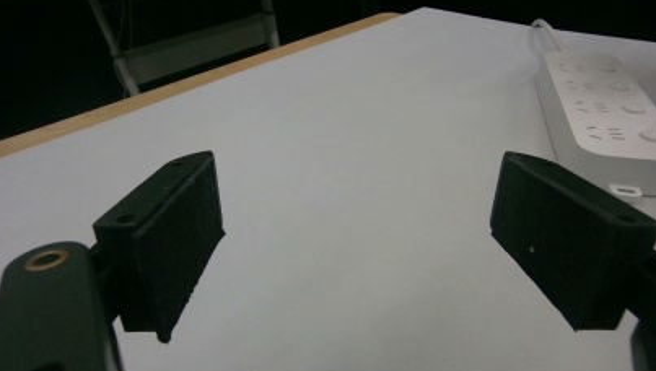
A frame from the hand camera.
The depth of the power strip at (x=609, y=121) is 27.2cm.
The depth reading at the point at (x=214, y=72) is 53.7cm.
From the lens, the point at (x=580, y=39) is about 49.2cm away.
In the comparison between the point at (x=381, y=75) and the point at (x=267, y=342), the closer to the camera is the point at (x=267, y=342).
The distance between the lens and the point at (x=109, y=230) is 6.7cm.
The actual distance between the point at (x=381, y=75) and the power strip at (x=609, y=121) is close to 25.6cm.
